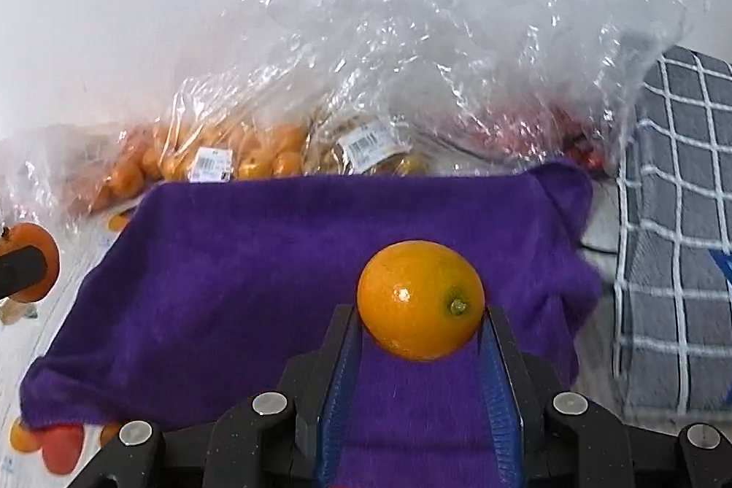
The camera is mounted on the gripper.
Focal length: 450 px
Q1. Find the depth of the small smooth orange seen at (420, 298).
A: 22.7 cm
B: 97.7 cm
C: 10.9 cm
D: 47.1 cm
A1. C

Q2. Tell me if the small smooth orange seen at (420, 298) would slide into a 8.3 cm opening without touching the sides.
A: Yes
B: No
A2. A

